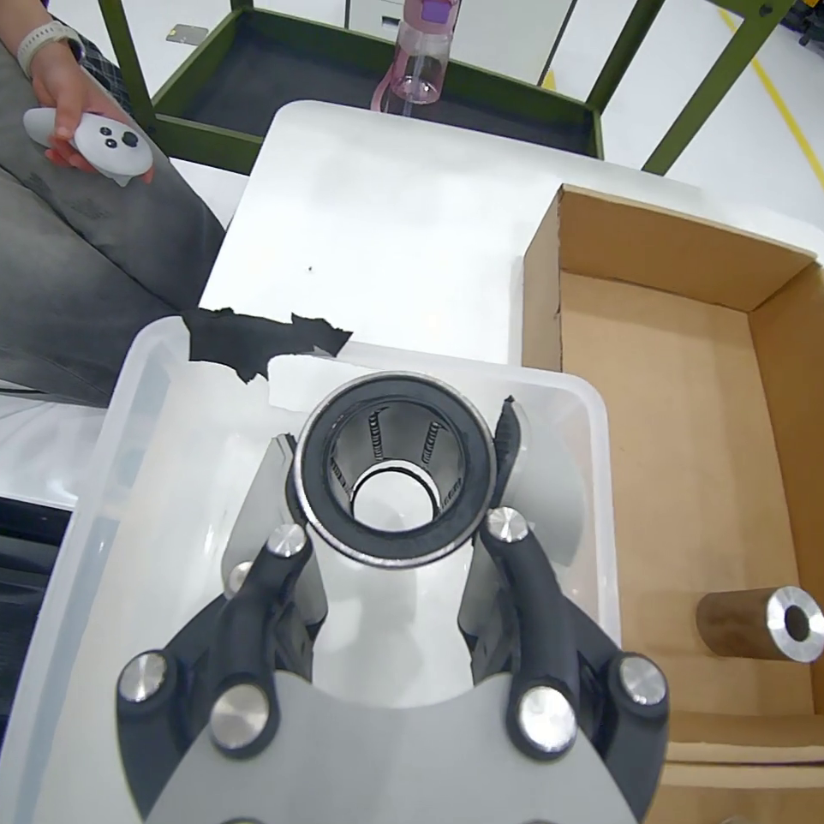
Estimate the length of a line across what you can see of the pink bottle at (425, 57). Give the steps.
Physical span ≈ 7.5 cm
Endpoints: (395, 48), (447, 65)
Span in pixels = √((447 − 395)² + (65 − 48)²) = 55 px
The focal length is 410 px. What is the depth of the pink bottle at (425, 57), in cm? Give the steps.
Distance from the camera = focal length × physical span / span in pixels = 410 × 7.5 / 55 = 55.9 cm
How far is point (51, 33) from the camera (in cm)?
36.8
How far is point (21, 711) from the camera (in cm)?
11.6
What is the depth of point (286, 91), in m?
0.655
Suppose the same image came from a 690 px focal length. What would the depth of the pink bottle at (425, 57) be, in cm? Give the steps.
Distance from the camera = focal length × physical span / span in pixels = 690 × 7.5 / 55 = 94.1 cm
